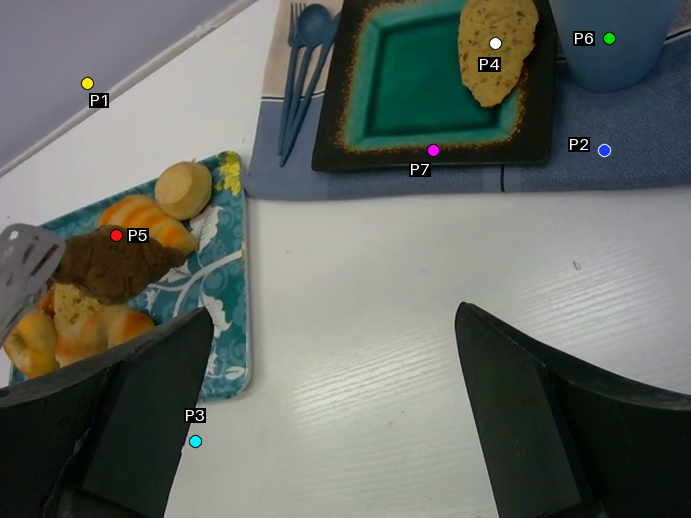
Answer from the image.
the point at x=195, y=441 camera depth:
415 millimetres
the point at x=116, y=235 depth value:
375 millimetres
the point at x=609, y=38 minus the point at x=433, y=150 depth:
-91 millimetres
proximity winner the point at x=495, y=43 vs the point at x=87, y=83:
The point at x=495, y=43
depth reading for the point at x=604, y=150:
308 millimetres
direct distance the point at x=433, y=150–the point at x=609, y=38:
139 millimetres
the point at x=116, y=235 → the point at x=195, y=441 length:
211 millimetres
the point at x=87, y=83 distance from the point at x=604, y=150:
694 millimetres
